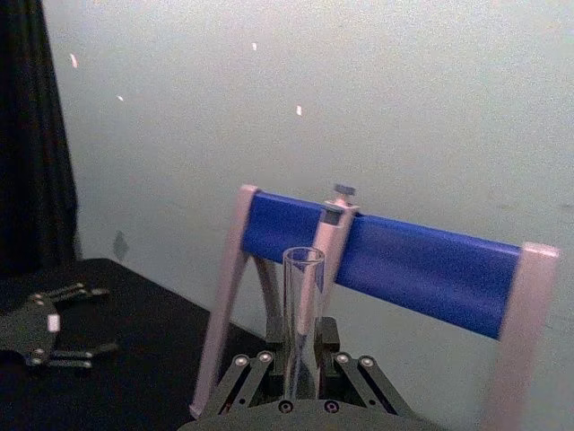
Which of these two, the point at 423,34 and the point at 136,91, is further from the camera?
the point at 136,91

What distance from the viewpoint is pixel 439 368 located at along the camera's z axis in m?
0.414

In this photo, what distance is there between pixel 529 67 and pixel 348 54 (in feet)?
0.601

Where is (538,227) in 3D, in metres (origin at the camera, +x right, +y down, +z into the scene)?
(0.239, 0.011, 0.330)

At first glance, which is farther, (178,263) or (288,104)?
(178,263)

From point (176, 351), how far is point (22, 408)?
0.189 metres

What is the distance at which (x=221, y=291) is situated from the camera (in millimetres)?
401

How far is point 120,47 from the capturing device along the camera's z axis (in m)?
0.676

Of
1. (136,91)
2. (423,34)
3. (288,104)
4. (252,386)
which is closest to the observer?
(252,386)

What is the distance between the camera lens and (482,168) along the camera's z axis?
0.349 meters

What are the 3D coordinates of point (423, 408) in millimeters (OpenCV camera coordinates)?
(172, 238, 434)

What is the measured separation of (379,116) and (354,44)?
88 millimetres

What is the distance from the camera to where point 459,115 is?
1.157ft

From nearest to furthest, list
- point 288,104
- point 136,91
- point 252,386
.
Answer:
point 252,386 < point 288,104 < point 136,91

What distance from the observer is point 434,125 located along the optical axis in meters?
0.369

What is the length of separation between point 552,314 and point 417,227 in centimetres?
17.4

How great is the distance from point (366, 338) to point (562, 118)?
12.76 inches

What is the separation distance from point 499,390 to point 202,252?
505 millimetres

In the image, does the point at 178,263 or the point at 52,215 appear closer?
the point at 178,263

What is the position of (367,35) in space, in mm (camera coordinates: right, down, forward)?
(92, -202, 394)

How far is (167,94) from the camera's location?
0.619 m

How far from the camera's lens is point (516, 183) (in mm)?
334

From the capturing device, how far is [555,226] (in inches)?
12.68
